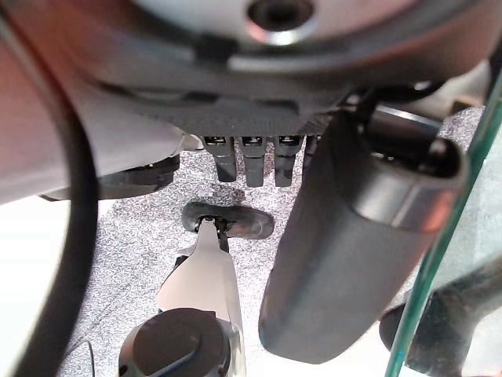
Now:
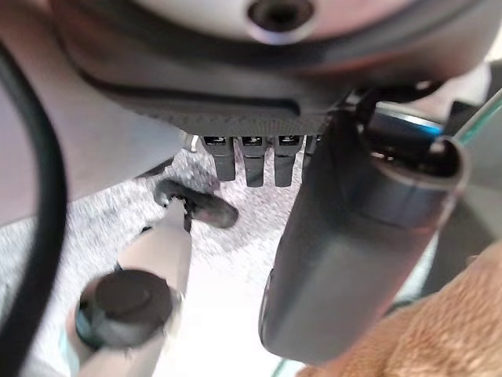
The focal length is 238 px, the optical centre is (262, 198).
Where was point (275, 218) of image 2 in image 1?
hidden
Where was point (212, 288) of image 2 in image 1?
hidden
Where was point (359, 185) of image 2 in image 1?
on the gripper
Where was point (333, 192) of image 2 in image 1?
on the gripper
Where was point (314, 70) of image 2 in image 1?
on the gripper
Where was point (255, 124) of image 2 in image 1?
on the gripper
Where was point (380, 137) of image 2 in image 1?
on the gripper
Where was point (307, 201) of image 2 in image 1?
on the gripper
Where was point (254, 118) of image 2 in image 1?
on the gripper
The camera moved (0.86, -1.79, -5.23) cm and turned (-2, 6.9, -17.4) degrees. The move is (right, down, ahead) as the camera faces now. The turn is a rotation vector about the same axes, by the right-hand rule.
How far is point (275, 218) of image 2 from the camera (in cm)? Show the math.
Same point in image 1: hidden, so can't triangulate
Estimated depth ≈ 61.3 cm
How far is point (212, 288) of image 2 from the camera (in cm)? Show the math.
Same point in image 1: hidden, so can't triangulate
Estimated depth ≈ 68.1 cm
